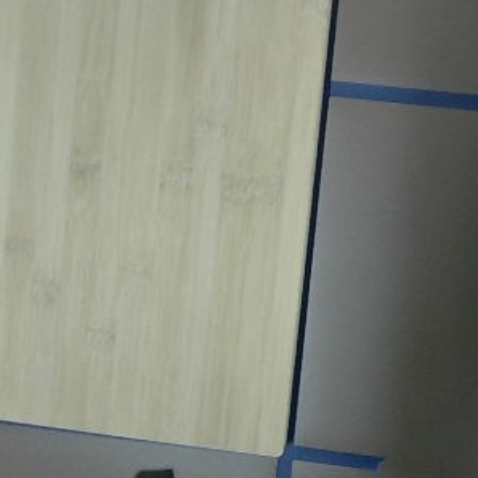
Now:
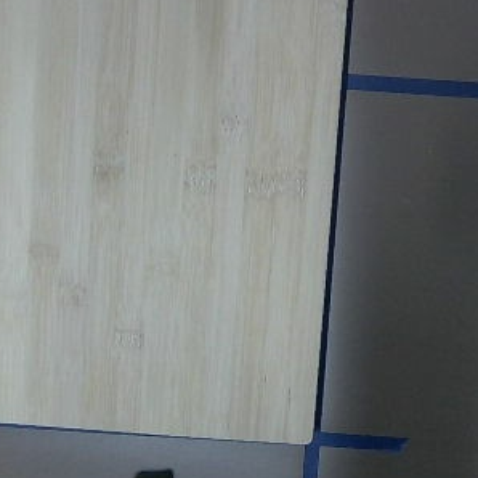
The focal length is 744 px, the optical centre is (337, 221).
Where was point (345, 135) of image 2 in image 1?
[325, 142]
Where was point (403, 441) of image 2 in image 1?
[379, 461]
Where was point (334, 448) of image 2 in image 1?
[307, 463]
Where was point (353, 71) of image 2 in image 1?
[336, 78]
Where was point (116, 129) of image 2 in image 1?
[94, 128]
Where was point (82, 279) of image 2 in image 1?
[56, 278]
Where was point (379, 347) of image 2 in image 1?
[353, 361]
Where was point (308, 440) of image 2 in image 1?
[279, 452]
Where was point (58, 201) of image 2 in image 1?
[35, 198]
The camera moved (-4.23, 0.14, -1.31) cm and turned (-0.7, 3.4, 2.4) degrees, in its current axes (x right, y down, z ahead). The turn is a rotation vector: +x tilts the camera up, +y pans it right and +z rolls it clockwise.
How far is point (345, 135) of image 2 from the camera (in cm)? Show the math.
Match in image 1: (325, 142)
Lens distortion: small
With the camera's turn undone = (325, 142) rotated by (0.7, -3.4, -2.4) degrees = (277, 134)
Disparity in x = 277 - 345 = -68 px
Pixels from centre = 277 - 337 = -60 px
Depth = (focal length · move right - pixels from centre · move ahead) / disparity = (744 · (-4.23) - (-60) · (-1.31)) / (-68) = (-3147.12 - 78.6) / (-68) = -3225.72 / (-68) = 47.4 cm
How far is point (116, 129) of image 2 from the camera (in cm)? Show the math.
Match in image 1: (94, 128)
Lens distortion: small
With the camera's turn undone = (94, 128) rotated by (0.7, -3.4, -2.4) degrees = (40, 128)
Disparity in x = 40 - 116 = -76 px
Pixels from centre = 40 - 337 = -297 px
Depth = (focal length · move right - pixels from centre · move ahead) / disparity = (744 · (-4.23) - (-297) · (-1.31)) / (-76) = (-3147.12 - 389.07) / (-76) = -3536.19 / (-76) = 46.5 cm
